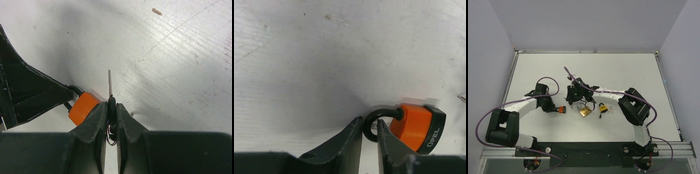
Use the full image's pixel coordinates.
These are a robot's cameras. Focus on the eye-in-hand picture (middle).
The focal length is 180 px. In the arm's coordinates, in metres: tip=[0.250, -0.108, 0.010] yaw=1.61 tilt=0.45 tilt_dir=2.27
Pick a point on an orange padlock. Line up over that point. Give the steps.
Orange padlock: pixel (415, 126)
Spot straight below the gripper: (368, 121)
Error right in the picture ≈ 0.036 m
Error up in the picture ≈ -0.004 m
Picture right, in the arm's axes = (cos(yaw), sin(yaw)) = (cos(1.61), sin(1.61)) = (-0.039, 0.999)
Picture up, in the arm's axes = (-sin(yaw), cos(yaw)) = (-0.999, -0.039)
Move = error right × picture right + error up × picture up = 0.036 × (-0.039, 0.999) + (-0.004) × (-0.999, -0.039) = (0.003, 0.036) m
Target = tip + move = (0.250, -0.108) + (0.003, 0.036) = (0.253, -0.072) m
Length of the move = √(0.003² + 0.036²) = 0.036 m
Lined up already (within 0.02 m)? 0.036 ≥ 0.02, so no
